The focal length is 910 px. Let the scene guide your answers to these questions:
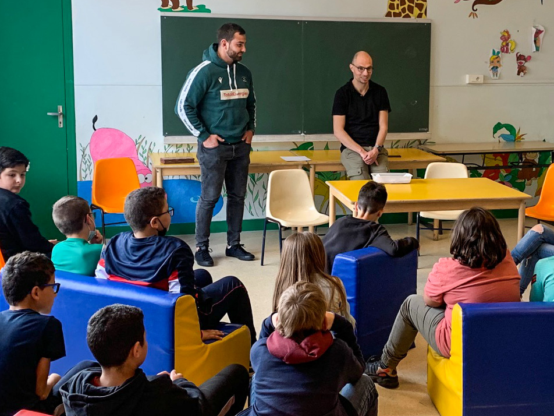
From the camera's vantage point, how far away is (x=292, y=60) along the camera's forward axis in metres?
7.80

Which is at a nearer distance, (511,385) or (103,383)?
(103,383)

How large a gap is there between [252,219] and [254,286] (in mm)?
2041

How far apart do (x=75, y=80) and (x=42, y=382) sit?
4.94 meters

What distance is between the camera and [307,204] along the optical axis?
6.75m

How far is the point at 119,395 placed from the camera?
253cm

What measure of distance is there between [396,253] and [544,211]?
2.64m

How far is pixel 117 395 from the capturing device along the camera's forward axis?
253cm

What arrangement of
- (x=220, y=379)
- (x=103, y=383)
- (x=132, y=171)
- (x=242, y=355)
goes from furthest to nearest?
(x=132, y=171) > (x=242, y=355) > (x=220, y=379) > (x=103, y=383)

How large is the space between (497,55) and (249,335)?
493 centimetres

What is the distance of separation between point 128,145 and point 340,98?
1849 mm

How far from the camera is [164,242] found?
155 inches

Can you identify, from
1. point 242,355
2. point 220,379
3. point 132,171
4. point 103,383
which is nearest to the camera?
point 103,383

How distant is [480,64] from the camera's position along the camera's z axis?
8.19 metres

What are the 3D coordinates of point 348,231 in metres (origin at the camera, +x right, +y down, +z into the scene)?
(0.36, 0.12, 4.60)

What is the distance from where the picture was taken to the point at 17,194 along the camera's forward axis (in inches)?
191

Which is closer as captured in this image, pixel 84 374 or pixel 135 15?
pixel 84 374

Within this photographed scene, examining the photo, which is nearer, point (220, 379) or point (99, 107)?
point (220, 379)

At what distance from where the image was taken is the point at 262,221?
8.15m

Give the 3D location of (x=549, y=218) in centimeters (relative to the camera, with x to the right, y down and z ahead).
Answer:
(201, 8, 659)

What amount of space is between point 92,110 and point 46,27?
730 millimetres

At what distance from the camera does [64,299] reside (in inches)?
152

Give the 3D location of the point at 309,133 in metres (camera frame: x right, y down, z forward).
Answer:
(0.28, -0.65, 7.94)
